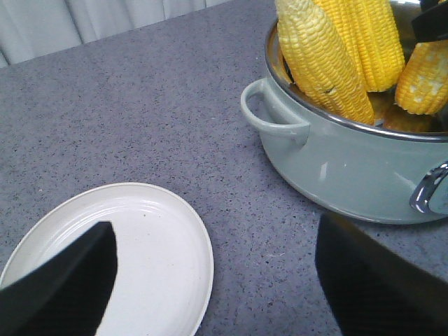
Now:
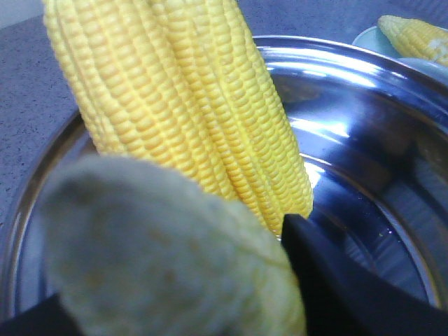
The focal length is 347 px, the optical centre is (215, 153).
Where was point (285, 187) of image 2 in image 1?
[387, 54]
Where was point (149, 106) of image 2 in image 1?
out of view
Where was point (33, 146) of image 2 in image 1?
[241, 59]
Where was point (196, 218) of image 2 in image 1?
out of view
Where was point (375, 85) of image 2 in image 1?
out of view
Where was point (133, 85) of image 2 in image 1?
out of view
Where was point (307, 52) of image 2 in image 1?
out of view
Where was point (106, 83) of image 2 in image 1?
out of view
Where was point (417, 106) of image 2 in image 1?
out of view
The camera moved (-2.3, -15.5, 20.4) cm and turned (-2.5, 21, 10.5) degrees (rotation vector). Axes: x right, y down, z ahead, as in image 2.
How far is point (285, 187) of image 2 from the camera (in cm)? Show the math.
In image 1: (387, 54)
Lens distortion: small
Corrected for the turn = (387, 54) rotated by (2.5, -21, -10.5) degrees = (230, 31)
Parallax in y = 31 − 187 = -156 px
Pixels from centre = 31 − 153 = -122 px
Depth = (focal length × move down − pixels from centre × move ahead) / parallax = (347 × (-15.5) − (-122) × 20.4) / (-156) = (-5378.5 − (-2488.8)) / (-156) = -2889.7 / (-156) = 18.5 cm
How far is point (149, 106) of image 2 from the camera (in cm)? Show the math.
In image 1: out of view, so can't triangulate
Estimated depth ≈ 13.6 cm
